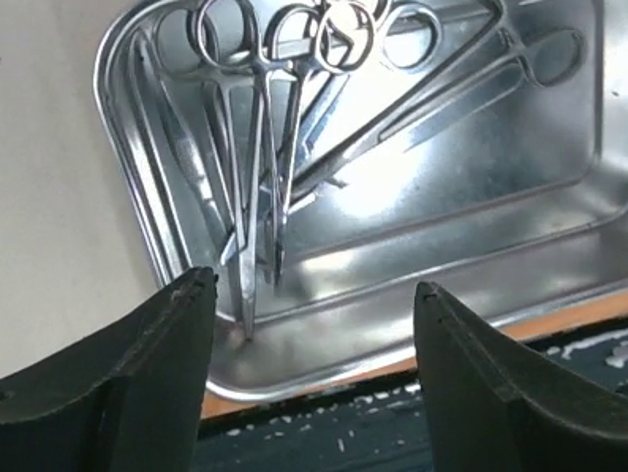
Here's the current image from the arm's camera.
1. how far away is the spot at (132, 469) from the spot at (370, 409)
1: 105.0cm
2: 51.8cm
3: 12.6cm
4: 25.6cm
4
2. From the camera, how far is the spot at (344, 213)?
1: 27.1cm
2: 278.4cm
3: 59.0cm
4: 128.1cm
1
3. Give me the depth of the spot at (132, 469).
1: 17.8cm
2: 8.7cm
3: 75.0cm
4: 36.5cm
2
